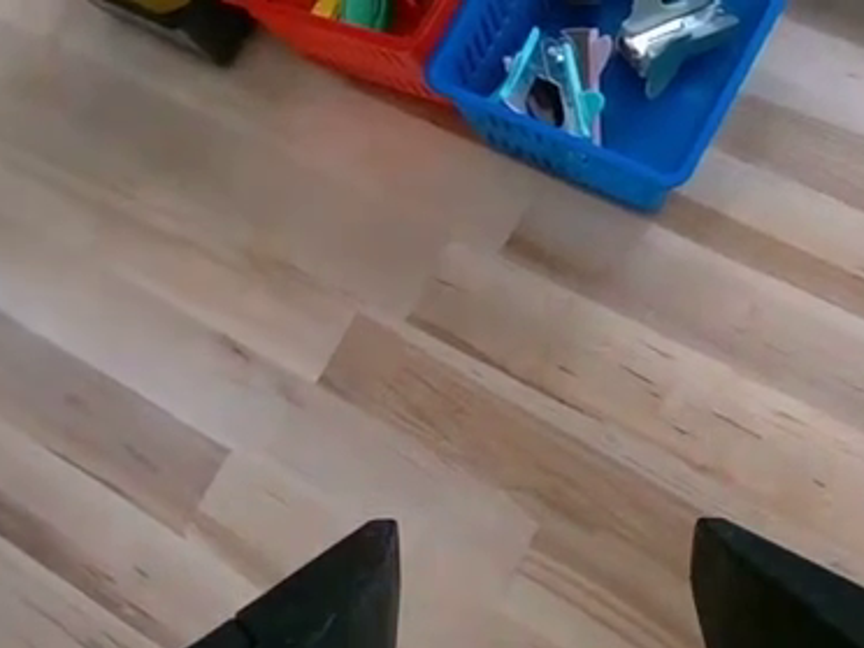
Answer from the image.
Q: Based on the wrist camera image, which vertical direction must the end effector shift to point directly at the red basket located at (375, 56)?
Up.
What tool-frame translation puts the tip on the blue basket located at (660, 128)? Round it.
3 inches to the right / 2 inches up / 10 inches forward.
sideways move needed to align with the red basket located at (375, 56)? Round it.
2 inches to the left.
